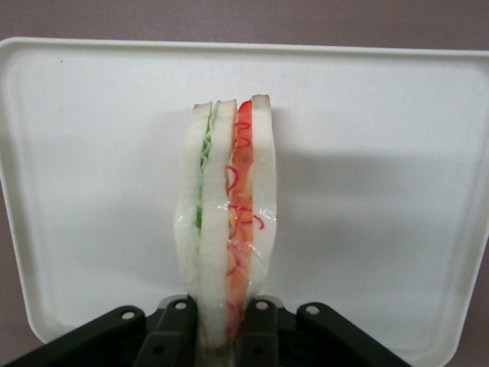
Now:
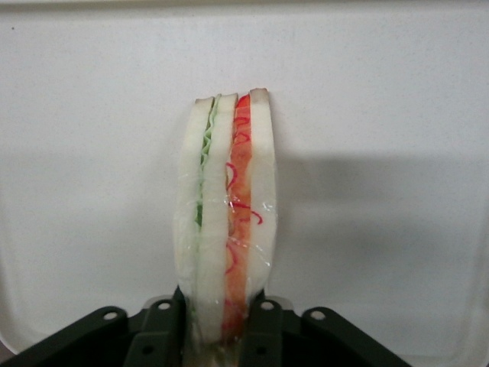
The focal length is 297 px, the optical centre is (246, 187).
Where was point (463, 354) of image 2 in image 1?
[434, 347]
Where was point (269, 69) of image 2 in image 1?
[285, 107]
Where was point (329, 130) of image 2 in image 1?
[333, 160]
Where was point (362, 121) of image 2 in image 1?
[360, 154]
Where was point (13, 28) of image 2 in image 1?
[63, 61]
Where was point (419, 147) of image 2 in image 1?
[406, 177]
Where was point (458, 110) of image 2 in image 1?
[439, 148]
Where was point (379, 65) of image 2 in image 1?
[376, 108]
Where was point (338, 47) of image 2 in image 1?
[344, 92]
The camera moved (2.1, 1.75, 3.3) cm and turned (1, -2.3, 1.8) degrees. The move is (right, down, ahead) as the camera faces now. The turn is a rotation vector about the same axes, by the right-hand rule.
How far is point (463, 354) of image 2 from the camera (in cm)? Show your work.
Same point in image 1: (434, 347)
Lens distortion: small
Corrected for the turn = (434, 347) rotated by (-1, 2.3, -1.8) degrees = (458, 352)
Disparity in x = 458 − 463 = -5 px, too small to triangulate
Estimated depth ≈ 22.0 cm
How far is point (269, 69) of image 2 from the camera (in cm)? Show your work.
Same point in image 1: (285, 107)
Lens distortion: small
Corrected for the turn = (285, 107) rotated by (-1, 2.3, -1.8) degrees = (295, 111)
Disparity in y = 111 − 69 = 42 px
Pixels from centre = 111 − 187 = -76 px
Depth = (focal length × move down − pixels from centre × move ahead) ÷ disparity = (297 × 1.75 − (-76) × 3.3) ÷ 42 = (519.75 − (-250.8)) ÷ 42 = 770.55 ÷ 42 = 18.3 cm
